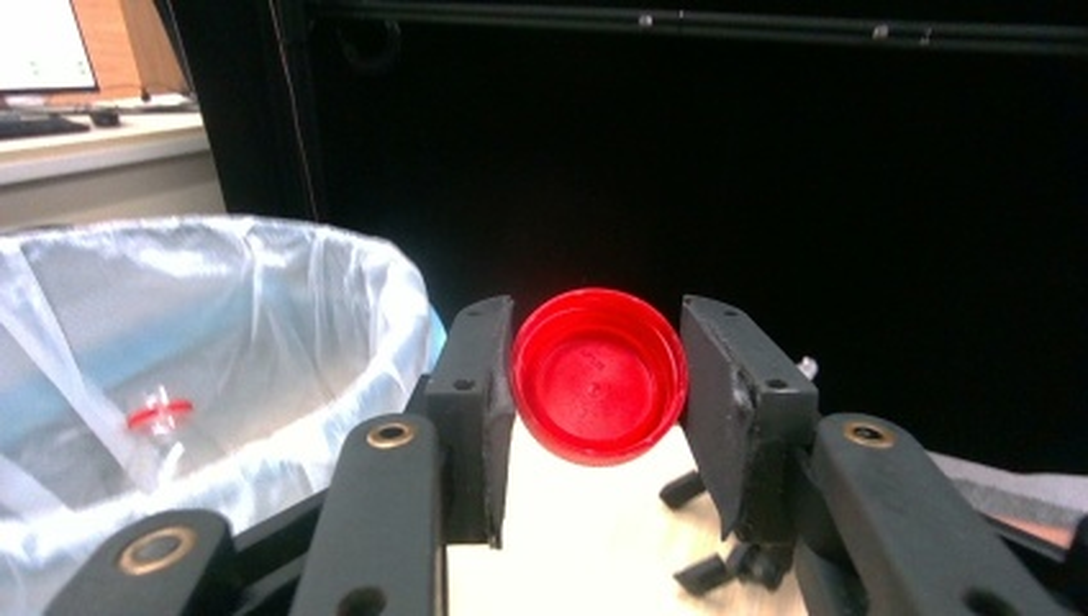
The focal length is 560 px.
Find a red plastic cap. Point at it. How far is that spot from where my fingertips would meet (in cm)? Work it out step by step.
Where the fingertips would meet: at (591, 345), depth ≈ 11.4 cm
Red plastic cap: at (596, 376), depth ≈ 11.1 cm
Forward = object depth − fingertip depth = 11.1 − 11.4 = -0.3 cm
Right of the fingertips ≈ 0.1 cm
Down from the fingertips ≈ 0.6 cm
Distance = √(forward² + right² + down²) = √((-0.3)² + 0.1² + 0.6²) = 0.7 cm
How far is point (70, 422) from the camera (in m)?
0.297
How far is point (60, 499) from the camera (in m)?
0.302
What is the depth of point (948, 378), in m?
1.236
